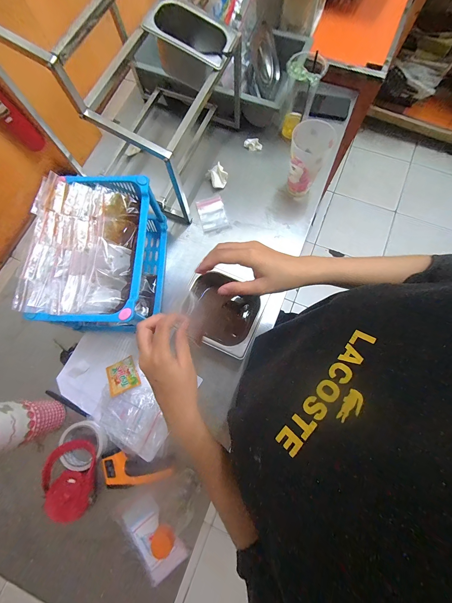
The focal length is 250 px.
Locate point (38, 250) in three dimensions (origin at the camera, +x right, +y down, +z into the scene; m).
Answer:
(-0.361, -0.098, 0.480)

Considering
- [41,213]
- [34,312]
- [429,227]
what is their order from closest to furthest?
[34,312], [41,213], [429,227]

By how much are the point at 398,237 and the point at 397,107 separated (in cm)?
77.8

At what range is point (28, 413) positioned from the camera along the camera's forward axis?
1.535 feet

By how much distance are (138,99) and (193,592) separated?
2.169 meters

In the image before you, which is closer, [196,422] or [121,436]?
[196,422]

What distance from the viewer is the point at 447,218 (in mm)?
1860

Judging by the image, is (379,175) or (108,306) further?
(379,175)

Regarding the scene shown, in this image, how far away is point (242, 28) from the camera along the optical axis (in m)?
0.630

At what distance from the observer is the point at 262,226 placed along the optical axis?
0.699m

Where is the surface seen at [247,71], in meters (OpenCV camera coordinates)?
(0.058, -0.628, 0.681)

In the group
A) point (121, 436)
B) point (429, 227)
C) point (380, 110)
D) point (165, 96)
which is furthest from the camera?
point (429, 227)

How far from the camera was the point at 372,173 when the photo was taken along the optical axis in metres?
1.704

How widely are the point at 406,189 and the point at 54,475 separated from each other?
7.775 feet

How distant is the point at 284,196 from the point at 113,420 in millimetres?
721

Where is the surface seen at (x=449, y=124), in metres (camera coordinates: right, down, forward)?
(1.284, -1.015, 1.428)

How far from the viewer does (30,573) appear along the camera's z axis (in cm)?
51.3

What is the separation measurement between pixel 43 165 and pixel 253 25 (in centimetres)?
143.2

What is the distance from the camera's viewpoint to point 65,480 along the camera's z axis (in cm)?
51.8

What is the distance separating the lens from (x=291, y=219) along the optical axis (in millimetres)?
708

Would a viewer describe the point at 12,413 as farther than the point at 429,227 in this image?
No

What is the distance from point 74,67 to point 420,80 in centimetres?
170.6

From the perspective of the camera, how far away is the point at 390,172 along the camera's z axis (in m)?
1.736
